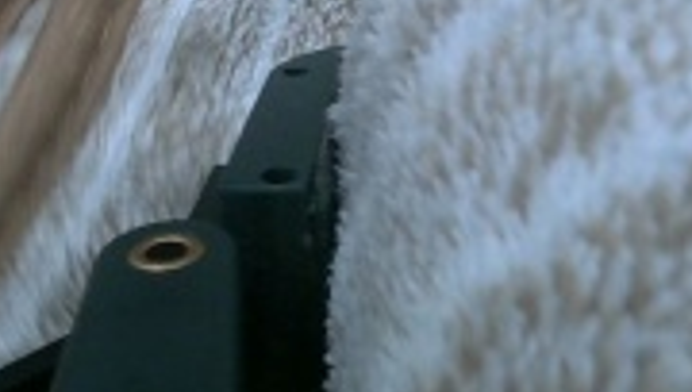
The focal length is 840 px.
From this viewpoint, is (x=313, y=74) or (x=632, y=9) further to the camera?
(x=313, y=74)

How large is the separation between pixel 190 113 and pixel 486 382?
7.5 centimetres

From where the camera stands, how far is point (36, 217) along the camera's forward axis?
0.400ft

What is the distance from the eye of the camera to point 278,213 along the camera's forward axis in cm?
8.1

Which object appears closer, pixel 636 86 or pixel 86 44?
pixel 636 86

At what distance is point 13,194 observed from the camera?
0.123m

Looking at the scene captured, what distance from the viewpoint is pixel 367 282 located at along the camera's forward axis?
0.242ft

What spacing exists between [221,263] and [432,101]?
2.4 cm

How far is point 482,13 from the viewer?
0.239ft

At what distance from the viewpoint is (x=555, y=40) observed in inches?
2.66

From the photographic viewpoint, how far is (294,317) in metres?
0.081

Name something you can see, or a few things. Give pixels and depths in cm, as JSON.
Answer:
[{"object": "sock", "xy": [613, 121], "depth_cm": 6.3}]

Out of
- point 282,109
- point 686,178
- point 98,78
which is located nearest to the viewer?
point 686,178

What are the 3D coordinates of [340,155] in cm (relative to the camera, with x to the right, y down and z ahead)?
(0.0, -0.4, 8.8)

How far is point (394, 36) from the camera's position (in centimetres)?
8.0

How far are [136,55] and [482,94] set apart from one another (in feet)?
0.244

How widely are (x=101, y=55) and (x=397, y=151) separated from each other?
0.236ft

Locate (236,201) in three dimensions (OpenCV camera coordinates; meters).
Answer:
(-0.010, 0.000, 0.083)
